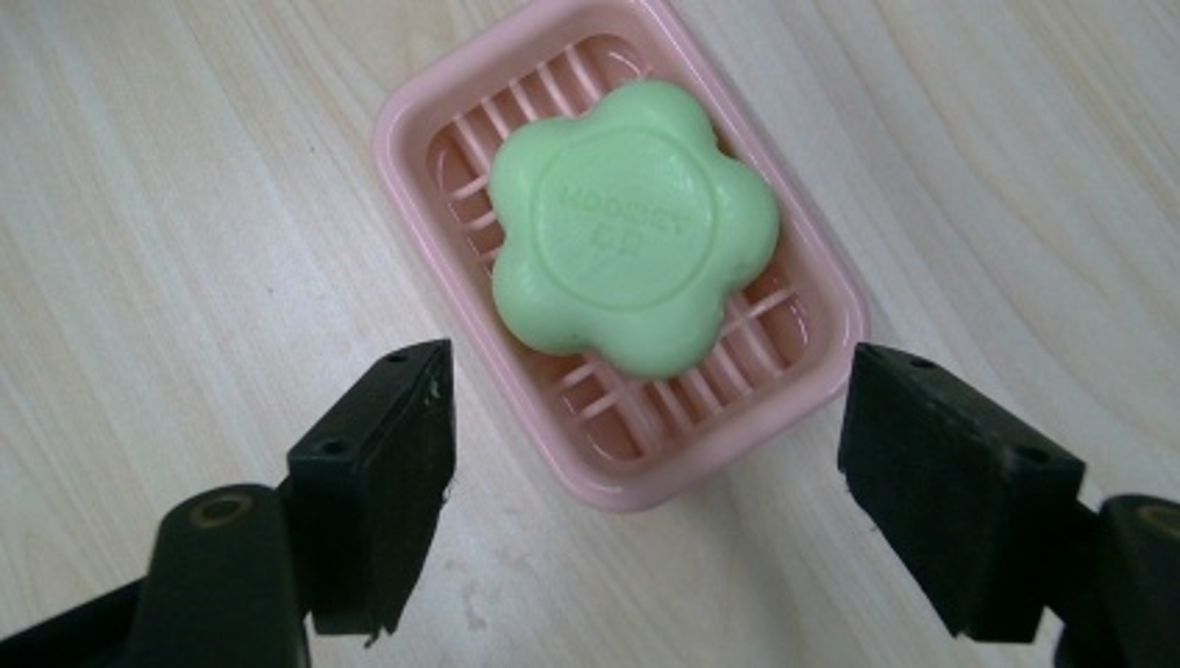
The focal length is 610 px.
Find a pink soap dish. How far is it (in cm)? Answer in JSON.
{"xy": [819, 299], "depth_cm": 14.4}
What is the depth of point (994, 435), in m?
0.068
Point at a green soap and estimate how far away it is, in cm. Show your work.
Location: (633, 232)
Edge pixels: (541, 351), (698, 104)
Size in the image = sqrt((698 - 541)**2 + (351 - 104)**2) = 293 px
Actual size ~ 6.3 cm
Depth = focal length * actual size / size in the image = 610 * 6.3 / 293 = 13.1 cm
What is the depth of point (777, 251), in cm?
15.1
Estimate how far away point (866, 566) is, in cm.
16.7
